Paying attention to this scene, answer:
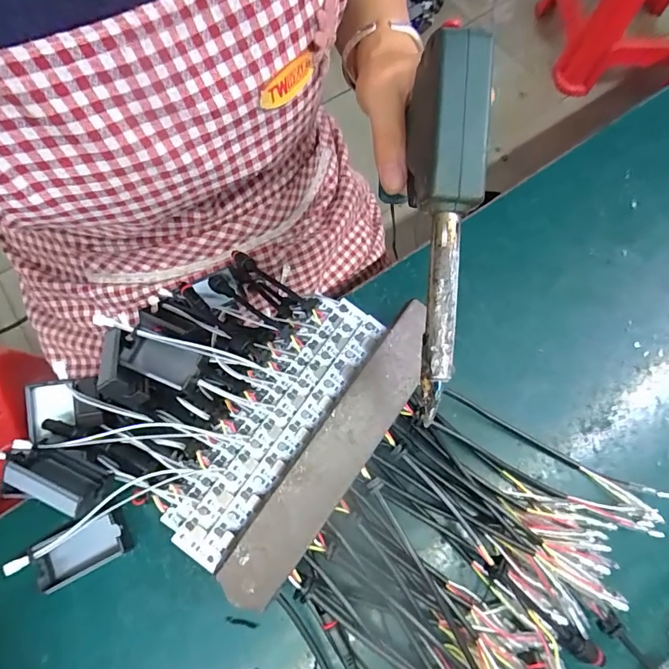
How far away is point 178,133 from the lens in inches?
9.05

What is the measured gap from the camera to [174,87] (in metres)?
0.213

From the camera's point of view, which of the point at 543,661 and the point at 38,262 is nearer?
the point at 543,661

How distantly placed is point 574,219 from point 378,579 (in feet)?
1.008

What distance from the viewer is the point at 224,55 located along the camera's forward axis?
0.221m

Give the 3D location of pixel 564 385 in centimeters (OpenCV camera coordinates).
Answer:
(16.8, 3.7, 31.8)

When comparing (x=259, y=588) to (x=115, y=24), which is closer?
(x=115, y=24)

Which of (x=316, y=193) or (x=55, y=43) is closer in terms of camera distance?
(x=55, y=43)

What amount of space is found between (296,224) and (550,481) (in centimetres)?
29.4

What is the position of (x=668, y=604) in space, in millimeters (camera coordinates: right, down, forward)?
(211, 170, 275)

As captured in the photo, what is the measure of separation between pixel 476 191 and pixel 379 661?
10.67 inches

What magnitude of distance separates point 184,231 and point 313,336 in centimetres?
14.4

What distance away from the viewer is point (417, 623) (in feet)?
0.859

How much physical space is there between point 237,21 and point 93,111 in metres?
0.083

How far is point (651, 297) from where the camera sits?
33.8 cm

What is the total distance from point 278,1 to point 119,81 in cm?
8.9

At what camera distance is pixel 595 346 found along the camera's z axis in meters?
0.328

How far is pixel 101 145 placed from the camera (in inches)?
8.30

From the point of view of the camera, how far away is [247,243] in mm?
391

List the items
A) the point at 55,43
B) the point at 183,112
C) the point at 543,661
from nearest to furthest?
the point at 55,43 < the point at 183,112 < the point at 543,661

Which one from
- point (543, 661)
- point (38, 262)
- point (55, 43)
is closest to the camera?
point (55, 43)

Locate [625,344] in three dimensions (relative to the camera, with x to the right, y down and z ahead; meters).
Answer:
(0.220, 0.008, 0.329)

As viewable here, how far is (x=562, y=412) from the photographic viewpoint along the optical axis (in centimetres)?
31.1
